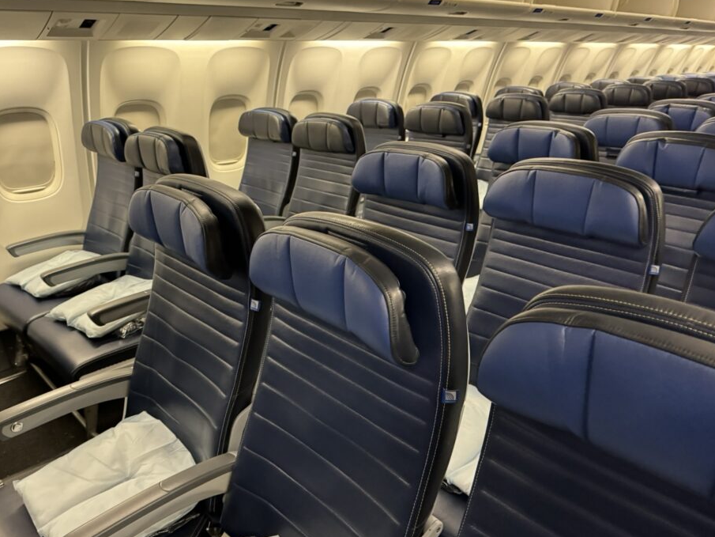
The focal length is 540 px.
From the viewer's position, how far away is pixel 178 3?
3.56m

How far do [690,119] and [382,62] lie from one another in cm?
356

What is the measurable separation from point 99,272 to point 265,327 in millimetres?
1950

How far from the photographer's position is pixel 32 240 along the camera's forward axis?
136 inches

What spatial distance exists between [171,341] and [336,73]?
5177 mm

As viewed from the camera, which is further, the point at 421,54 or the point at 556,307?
the point at 421,54

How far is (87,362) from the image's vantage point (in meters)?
2.44

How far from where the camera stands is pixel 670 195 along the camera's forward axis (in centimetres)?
270

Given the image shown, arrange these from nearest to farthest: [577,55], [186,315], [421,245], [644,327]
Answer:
[644,327] → [421,245] → [186,315] → [577,55]

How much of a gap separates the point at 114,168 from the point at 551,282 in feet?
9.21

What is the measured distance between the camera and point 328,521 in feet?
4.35

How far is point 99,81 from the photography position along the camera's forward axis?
405 centimetres

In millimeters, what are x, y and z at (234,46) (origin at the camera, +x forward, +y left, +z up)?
(4893, 1116, 2005)

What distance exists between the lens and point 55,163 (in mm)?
4042

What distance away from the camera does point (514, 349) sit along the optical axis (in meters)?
0.88

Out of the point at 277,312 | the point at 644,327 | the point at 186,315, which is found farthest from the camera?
the point at 186,315

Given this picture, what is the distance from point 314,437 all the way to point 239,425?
36 cm

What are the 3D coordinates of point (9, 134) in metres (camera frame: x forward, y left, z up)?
(3.71, 2.43, 0.93)

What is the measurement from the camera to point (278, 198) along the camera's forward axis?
4088 millimetres

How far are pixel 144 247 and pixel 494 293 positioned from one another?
2.01 m

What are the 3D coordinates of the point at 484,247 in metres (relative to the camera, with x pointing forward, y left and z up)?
(3.31, -0.77, 0.12)

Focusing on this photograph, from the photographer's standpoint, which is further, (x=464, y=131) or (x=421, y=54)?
(x=421, y=54)

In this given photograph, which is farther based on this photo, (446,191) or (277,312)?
(446,191)
